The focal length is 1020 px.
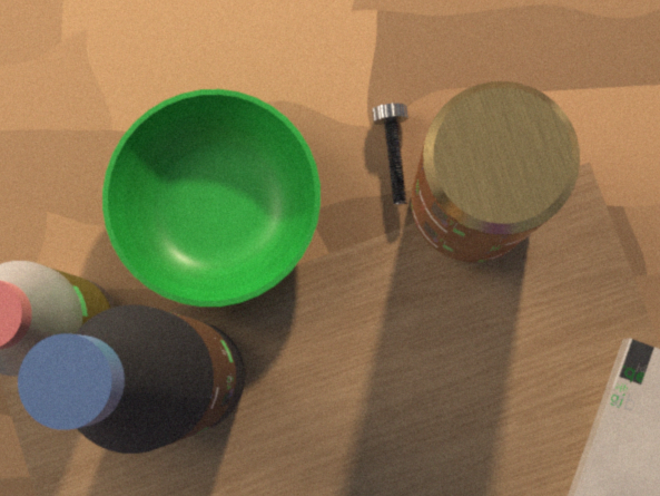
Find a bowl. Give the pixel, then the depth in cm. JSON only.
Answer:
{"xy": [212, 197], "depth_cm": 55.3}

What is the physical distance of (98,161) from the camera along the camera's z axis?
0.56 meters

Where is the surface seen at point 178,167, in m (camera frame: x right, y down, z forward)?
(-0.083, -0.044, 0.556)

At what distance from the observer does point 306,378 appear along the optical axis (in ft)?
1.78

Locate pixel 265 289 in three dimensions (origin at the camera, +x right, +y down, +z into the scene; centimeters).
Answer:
(-3.3, 2.1, 51.9)

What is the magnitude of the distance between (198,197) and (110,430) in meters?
0.20

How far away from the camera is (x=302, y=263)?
55.1cm

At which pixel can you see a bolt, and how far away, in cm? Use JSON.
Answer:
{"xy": [391, 123], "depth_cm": 54.7}

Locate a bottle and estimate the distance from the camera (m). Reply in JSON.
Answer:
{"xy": [134, 379], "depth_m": 0.348}

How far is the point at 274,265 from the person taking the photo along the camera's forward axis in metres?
0.53

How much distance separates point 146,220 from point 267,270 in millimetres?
73

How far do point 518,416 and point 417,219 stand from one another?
0.384 feet

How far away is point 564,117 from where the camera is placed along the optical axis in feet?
1.43

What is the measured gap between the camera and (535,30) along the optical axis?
0.56m

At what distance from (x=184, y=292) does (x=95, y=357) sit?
0.21 meters

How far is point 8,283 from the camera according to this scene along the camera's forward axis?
43.2cm

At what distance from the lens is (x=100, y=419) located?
32.8 centimetres
